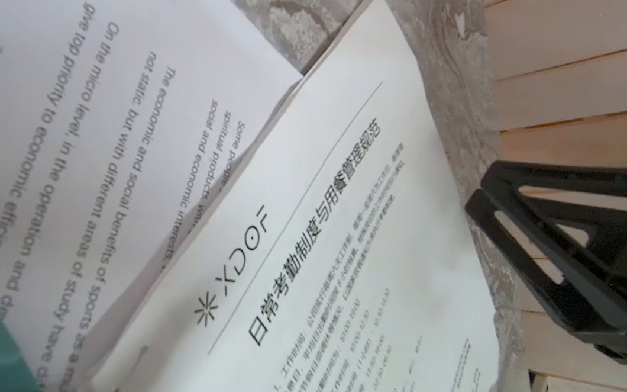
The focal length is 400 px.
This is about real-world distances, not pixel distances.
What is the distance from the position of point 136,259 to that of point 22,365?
3.4cm

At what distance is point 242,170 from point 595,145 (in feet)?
1.359

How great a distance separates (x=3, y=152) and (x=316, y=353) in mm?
133

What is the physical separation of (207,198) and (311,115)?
6.5cm

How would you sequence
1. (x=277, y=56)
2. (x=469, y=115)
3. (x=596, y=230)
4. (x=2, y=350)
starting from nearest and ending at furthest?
(x=2, y=350), (x=277, y=56), (x=596, y=230), (x=469, y=115)

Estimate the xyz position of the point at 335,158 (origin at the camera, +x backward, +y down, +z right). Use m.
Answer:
(-0.182, -0.015, 0.007)

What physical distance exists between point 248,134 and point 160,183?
0.132ft

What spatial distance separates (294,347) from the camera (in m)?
0.155

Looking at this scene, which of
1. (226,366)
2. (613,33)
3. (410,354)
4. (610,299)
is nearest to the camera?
(226,366)

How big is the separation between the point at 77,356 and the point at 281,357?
79mm

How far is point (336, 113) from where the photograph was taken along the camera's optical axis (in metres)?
0.184

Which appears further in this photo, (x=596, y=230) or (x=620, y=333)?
(x=596, y=230)

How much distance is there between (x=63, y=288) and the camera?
8.3 cm

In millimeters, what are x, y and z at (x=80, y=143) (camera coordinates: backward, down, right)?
(-87, -12, -57)

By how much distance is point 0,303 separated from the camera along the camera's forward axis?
0.236ft

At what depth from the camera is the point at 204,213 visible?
12.0 cm

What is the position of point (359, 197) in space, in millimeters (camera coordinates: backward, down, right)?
(-198, 1, 19)

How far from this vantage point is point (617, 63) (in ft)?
1.352

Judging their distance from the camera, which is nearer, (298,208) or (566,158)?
(298,208)

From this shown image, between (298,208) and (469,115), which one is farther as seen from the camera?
(469,115)

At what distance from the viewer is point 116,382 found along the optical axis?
0.307ft

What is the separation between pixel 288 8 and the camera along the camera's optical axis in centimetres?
15.7

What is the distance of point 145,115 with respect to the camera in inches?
4.05
